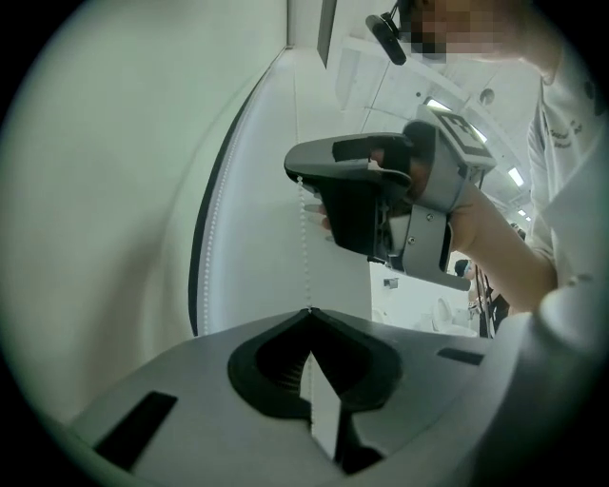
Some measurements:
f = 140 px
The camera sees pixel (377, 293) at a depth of 161.1 cm.
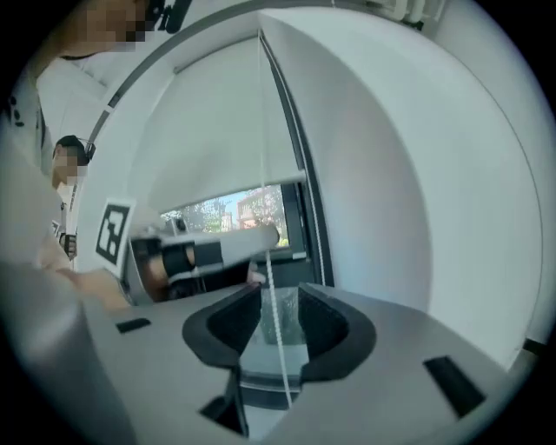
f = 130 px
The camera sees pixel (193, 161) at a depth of 31.4 cm.
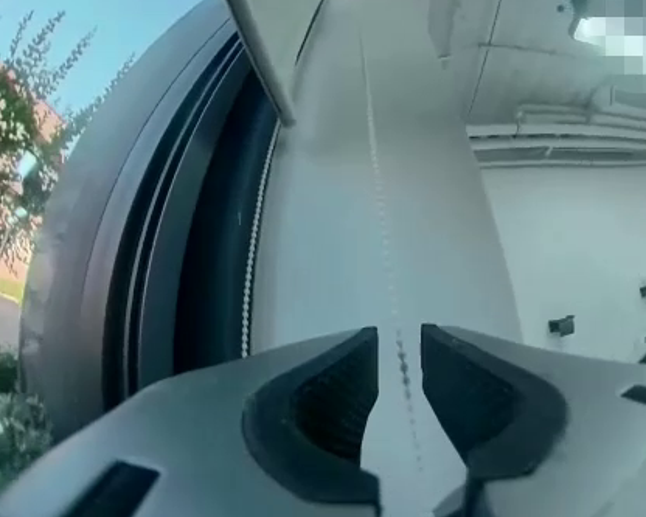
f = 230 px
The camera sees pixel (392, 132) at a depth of 22.5 cm.
